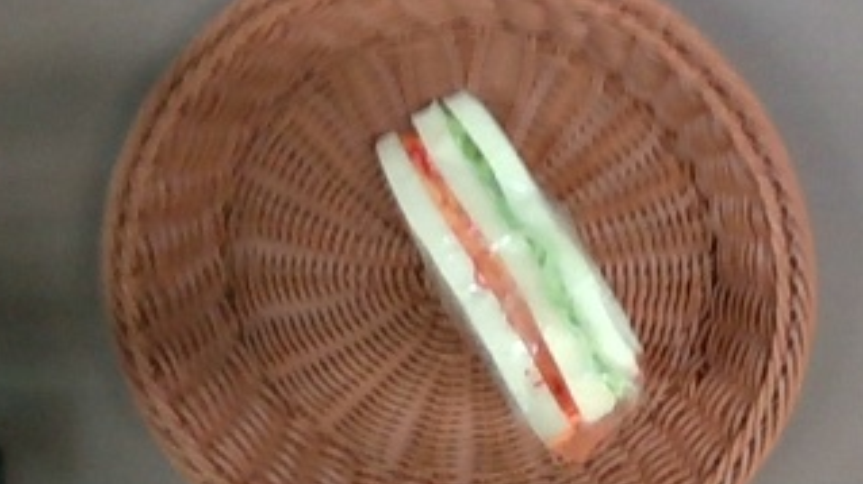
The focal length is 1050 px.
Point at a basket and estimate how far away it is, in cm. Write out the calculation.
Location: (261, 442)
Endpoints: (132, 384), (789, 165)
Size in pixels = sqrt((789 - 132)^2 + (384 - 165)^2) = 693 px
Real size: about 29.0 cm
Depth = focal length * real size / size in pixels = 1050 * 29.0 / 693 = 43.9 cm
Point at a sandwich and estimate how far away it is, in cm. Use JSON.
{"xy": [509, 274], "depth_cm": 38.6}
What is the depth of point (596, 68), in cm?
45.1
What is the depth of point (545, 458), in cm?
49.5
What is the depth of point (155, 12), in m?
0.46
